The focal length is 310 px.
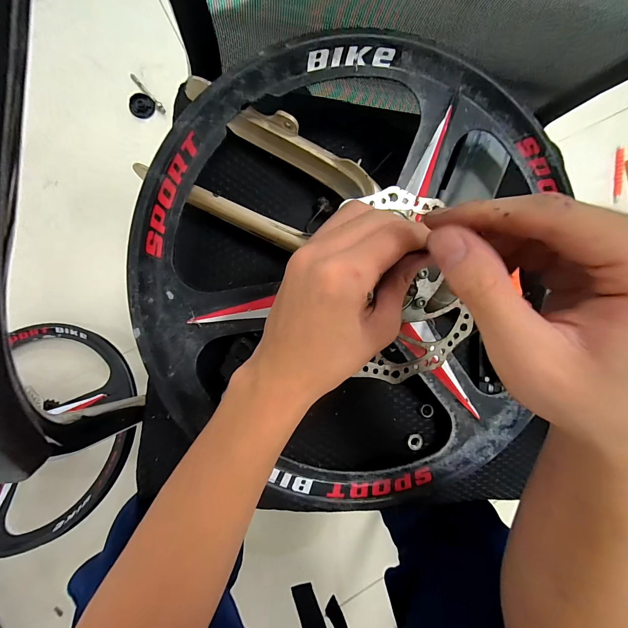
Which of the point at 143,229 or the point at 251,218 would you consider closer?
the point at 143,229

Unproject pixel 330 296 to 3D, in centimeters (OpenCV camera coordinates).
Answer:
(0.8, -0.9, 15.3)

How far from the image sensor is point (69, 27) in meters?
0.643

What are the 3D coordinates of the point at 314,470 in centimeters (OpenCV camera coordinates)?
(0.0, 15.0, 29.9)

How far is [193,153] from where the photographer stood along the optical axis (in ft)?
0.815

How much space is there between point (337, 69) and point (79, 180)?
0.758m

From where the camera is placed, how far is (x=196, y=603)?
0.190m

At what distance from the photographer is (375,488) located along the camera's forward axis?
30.5 centimetres

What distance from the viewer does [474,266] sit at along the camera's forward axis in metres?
0.121

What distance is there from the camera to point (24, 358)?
65.1 cm

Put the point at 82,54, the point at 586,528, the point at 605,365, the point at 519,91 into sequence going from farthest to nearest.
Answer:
1. the point at 82,54
2. the point at 519,91
3. the point at 586,528
4. the point at 605,365

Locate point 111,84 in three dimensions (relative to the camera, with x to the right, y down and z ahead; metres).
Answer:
(-0.478, -0.543, 0.738)

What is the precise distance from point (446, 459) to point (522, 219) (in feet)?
0.921

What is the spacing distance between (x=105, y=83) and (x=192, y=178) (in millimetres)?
748

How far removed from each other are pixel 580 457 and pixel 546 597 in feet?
0.332

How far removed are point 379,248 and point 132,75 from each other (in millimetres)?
906

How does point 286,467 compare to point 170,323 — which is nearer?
point 170,323

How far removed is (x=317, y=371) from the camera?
180 millimetres

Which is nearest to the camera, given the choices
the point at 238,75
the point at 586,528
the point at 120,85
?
the point at 586,528

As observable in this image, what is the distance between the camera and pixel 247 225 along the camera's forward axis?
281 millimetres

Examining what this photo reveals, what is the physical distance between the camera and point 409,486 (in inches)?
12.16

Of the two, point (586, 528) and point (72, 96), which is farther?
point (72, 96)

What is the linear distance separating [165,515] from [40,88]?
86.4 centimetres
